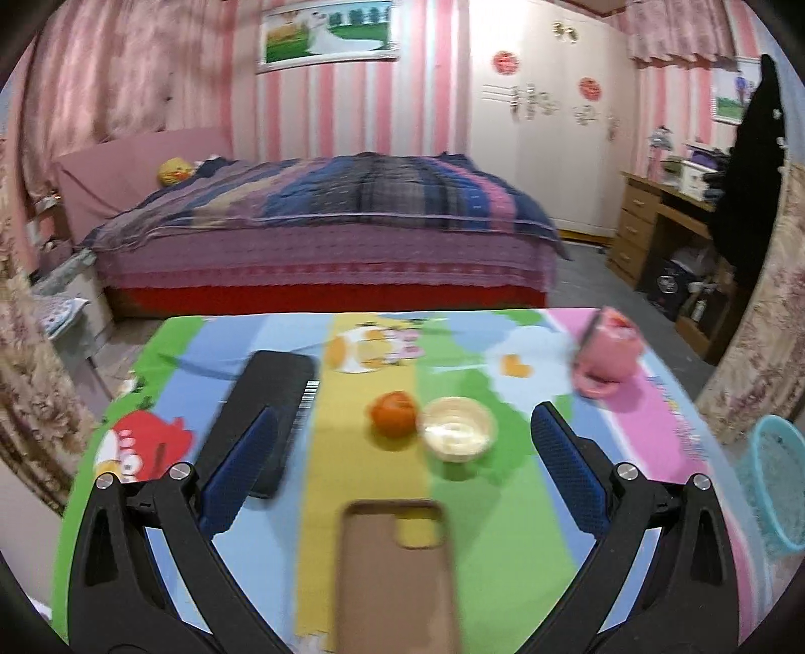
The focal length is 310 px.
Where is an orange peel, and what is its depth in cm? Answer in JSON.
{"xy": [394, 413], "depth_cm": 24.8}
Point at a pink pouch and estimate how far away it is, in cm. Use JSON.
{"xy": [607, 352], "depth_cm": 27.2}
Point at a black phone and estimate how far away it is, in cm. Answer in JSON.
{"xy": [282, 402], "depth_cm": 25.9}
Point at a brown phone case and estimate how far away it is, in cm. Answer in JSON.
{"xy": [397, 568], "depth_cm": 15.7}
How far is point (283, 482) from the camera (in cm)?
20.9
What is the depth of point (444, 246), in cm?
98.7
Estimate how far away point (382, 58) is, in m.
2.04
